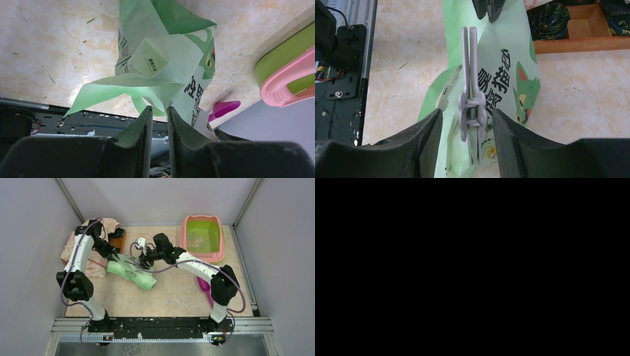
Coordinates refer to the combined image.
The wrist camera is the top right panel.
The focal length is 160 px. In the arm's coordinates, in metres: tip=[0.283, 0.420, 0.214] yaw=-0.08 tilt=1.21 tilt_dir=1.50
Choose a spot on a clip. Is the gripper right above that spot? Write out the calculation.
Clip: pixel (470, 74)
Where the gripper would land: (468, 113)
Offset right in the image: about 0.002 m
Offset up in the image: about 0.036 m
Image right, in the arm's axes = (cos(yaw), sin(yaw)) = (cos(-0.08), sin(-0.08)) = (0.997, -0.080)
Image up, in the arm's axes = (-sin(yaw), cos(yaw)) = (0.080, 0.997)
Move = offset right * image right + offset up * image up = 0.002 * (0.997, -0.080) + 0.036 * (0.080, 0.997) = (0.005, 0.036) m
Target = tip + move = (0.283, 0.420) + (0.005, 0.036) = (0.288, 0.456) m
Distance to move = sqrt(0.005^2 + 0.036^2) = 0.036 m
Lined up (within 0.02 m)? 0.036 >= 0.02, so no
